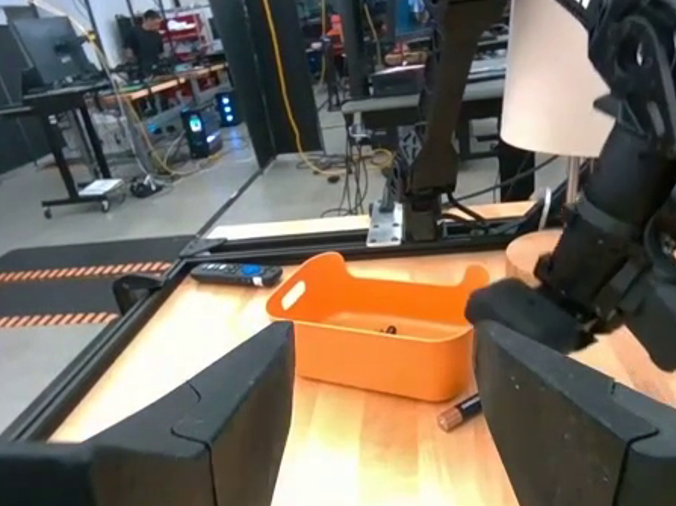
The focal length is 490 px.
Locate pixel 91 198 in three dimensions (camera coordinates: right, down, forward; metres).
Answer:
(-2.005, -0.443, 4.022)

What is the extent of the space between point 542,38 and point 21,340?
8.415 feet

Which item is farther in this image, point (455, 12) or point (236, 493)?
point (455, 12)

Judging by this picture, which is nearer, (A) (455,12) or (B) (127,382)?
(A) (455,12)

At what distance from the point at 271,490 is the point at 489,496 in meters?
0.303

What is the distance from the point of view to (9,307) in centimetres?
264.5

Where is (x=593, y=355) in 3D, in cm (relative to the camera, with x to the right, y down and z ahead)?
(23.8, 9.6, 44.7)

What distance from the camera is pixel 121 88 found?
14.200 feet

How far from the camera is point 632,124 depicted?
0.821 ft

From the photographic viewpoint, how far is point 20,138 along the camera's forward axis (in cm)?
455.9

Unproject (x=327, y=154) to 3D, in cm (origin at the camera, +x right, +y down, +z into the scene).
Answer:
(-9.3, -89.5, 448.6)

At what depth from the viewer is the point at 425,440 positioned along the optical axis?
38.8 centimetres

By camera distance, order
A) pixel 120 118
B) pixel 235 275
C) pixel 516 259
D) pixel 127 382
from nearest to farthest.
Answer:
pixel 127 382
pixel 516 259
pixel 235 275
pixel 120 118

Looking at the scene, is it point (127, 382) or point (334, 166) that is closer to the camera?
point (127, 382)

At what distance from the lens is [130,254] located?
308.4 cm

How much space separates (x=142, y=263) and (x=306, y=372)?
2.706 meters

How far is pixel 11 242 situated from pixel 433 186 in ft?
12.846

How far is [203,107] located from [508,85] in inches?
198.99

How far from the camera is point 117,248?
3.230 meters

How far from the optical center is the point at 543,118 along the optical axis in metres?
0.454

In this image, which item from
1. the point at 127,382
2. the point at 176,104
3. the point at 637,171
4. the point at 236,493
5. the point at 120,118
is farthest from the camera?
the point at 176,104

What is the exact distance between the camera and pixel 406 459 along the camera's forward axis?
1.226ft

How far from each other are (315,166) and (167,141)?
1.813 meters
